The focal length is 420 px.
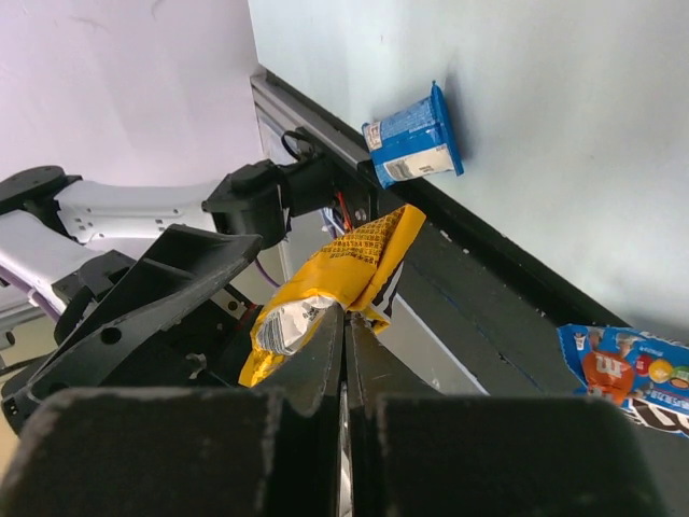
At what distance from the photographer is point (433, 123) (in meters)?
0.291

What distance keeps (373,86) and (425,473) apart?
0.389 metres

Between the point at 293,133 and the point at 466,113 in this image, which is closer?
the point at 466,113

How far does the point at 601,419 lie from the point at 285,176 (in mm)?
459

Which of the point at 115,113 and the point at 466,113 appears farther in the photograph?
the point at 115,113

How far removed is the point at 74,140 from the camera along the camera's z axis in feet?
2.090

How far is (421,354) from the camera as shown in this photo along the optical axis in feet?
1.546

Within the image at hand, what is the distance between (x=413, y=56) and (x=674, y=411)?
0.271 meters

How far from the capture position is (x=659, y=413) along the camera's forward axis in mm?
190

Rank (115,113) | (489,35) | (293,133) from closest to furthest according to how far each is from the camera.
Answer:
(489,35)
(293,133)
(115,113)

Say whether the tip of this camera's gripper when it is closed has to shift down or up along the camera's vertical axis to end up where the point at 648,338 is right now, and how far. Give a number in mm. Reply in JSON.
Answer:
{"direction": "down", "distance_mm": 21}

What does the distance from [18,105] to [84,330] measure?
562 mm

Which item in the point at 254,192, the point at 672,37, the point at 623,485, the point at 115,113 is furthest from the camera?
the point at 115,113

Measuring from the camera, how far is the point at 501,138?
0.262 m

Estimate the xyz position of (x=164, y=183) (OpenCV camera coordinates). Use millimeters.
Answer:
(-326, -136, 738)

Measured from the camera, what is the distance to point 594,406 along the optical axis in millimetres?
34

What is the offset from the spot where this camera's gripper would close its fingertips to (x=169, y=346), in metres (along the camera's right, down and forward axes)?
(-0.099, 0.031, 0.084)

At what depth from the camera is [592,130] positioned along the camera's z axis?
207mm

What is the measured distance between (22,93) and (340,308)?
2.222 feet

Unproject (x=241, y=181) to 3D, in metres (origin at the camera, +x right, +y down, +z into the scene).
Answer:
(-0.112, -0.083, 0.439)

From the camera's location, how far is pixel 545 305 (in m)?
0.279

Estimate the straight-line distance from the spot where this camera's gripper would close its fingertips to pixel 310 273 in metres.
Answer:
0.020

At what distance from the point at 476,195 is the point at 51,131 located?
63.5 cm

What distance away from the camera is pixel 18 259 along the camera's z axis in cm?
39.6

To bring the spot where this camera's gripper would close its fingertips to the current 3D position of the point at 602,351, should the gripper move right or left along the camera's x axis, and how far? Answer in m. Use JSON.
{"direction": "right", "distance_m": 0.134}

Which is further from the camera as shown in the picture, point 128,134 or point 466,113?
point 128,134

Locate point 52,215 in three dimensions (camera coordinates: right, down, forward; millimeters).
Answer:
(-341, -52, 477)
